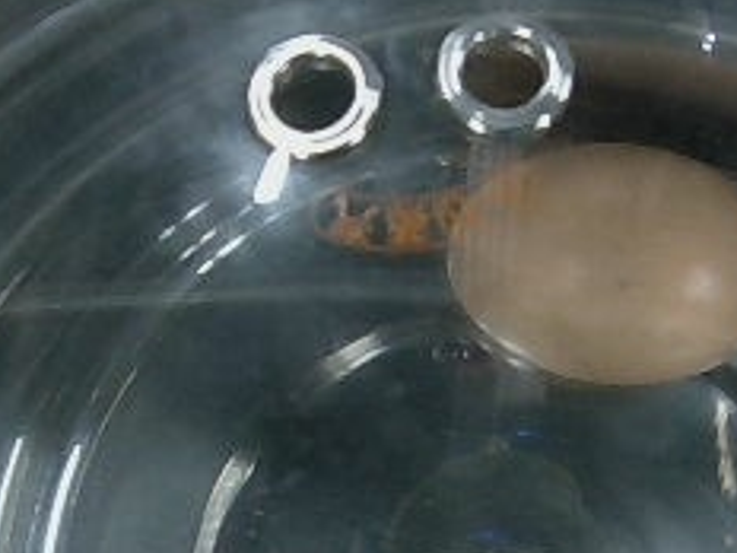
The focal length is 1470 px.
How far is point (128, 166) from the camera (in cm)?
21.7
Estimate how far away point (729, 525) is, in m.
0.280
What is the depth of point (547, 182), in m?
0.244
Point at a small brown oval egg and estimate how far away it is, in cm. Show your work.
Location: (614, 262)
Endpoints: (617, 144), (617, 382)
Apparent size = 382 - 144 = 238 px
Physical size ≈ 4.1 cm
Depth = focal length · physical size / apparent size = 1470 · 4.1 / 238 = 25.3 cm
